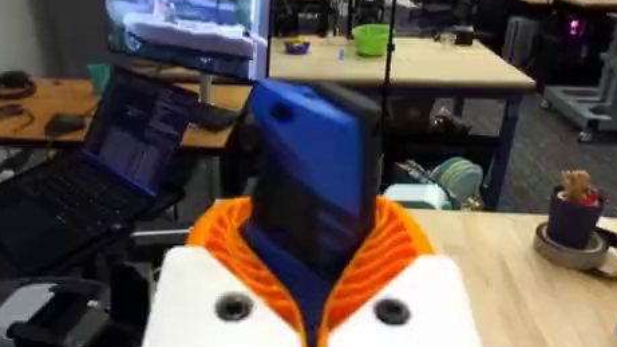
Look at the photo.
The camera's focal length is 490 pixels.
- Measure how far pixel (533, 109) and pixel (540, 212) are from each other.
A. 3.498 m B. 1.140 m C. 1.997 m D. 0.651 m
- C.
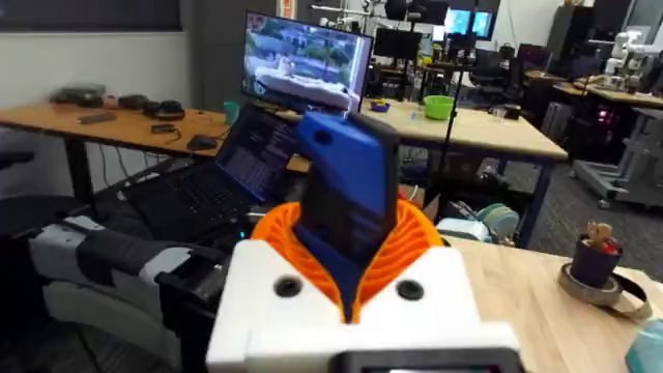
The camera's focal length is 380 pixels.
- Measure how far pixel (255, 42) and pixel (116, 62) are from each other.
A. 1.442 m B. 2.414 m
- A.
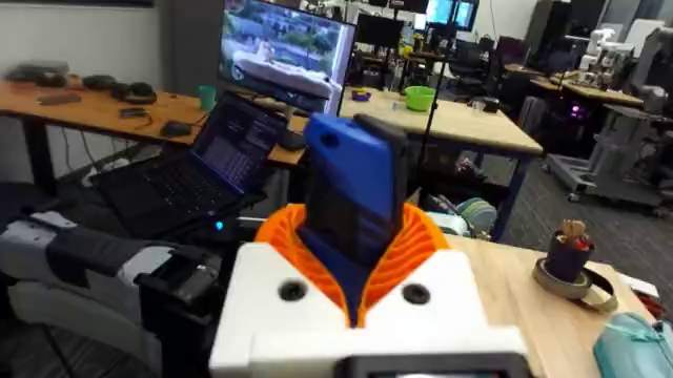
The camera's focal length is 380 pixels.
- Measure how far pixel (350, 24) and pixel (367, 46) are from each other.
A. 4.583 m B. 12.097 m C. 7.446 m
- A.
